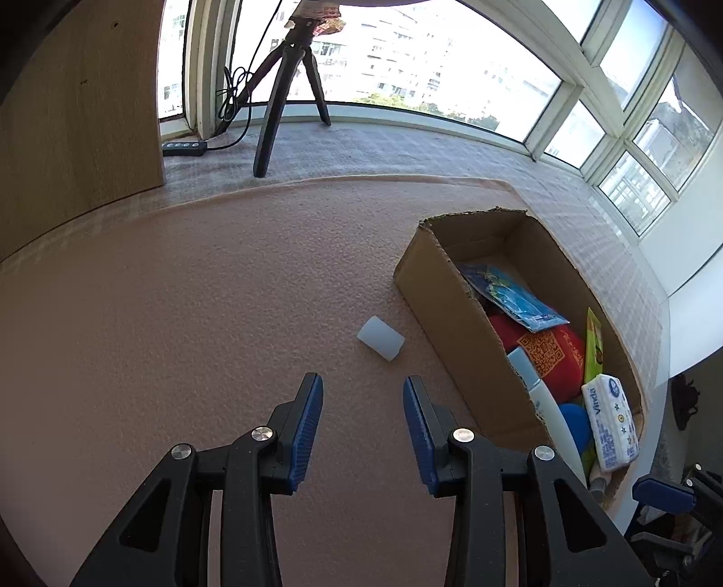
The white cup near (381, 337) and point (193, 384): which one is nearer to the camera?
The nearer one is point (193, 384).
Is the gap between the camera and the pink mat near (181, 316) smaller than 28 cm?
yes
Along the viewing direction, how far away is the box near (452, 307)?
Its depth is about 17.5 cm.
